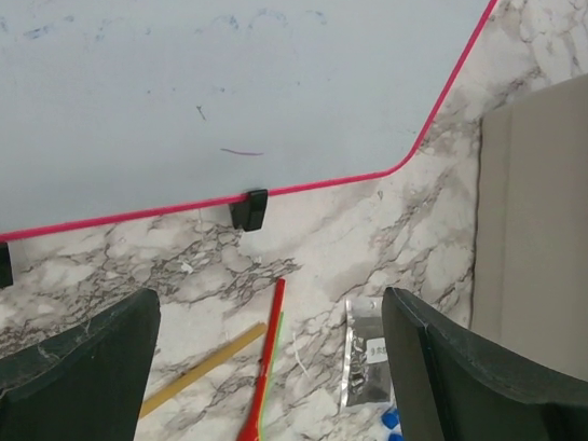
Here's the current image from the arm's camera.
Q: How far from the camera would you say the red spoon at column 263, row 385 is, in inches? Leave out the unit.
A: 13.3
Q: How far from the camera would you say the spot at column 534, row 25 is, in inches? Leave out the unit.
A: 21.8
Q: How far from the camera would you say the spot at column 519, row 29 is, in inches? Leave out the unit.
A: 21.1
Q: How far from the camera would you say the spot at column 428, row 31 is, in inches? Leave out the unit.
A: 11.1
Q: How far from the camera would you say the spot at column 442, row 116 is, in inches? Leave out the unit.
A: 18.1
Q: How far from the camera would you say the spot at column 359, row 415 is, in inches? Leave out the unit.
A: 15.5
